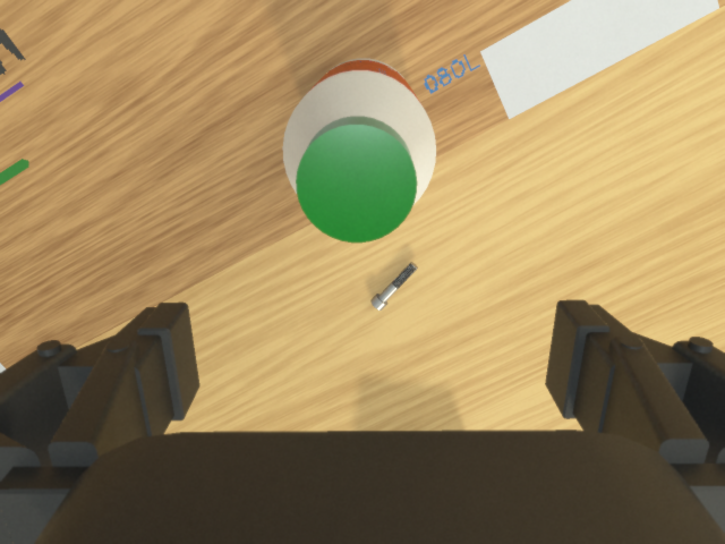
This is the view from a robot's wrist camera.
**As the gripper's camera sees it, which way, up or down, to aim at the bottle at (359, 151)?**
Up

**The gripper needs to line up with the bottle at (359, 151); what side-to-side move does that take, in cm?**
0.3 centimetres left

**Is it a move to the right to line the TCP up with the bolt at (393, 287)? (Y/N)**
Y

**Side offset from my fingertips to the spot at (637, 260), in cm?**
13.3 centimetres right

**How far should I advance the hand so its fingertips are level with the bolt at (393, 287), in cm?**
11.7 centimetres

**The spot at (35, 282) — how far ahead of the fingertips along the approach axis, in cm?**
12.5 centimetres

**side-to-side offset of the spot at (210, 260) from fingertips
Report lengths in cm.**
7.9 centimetres left

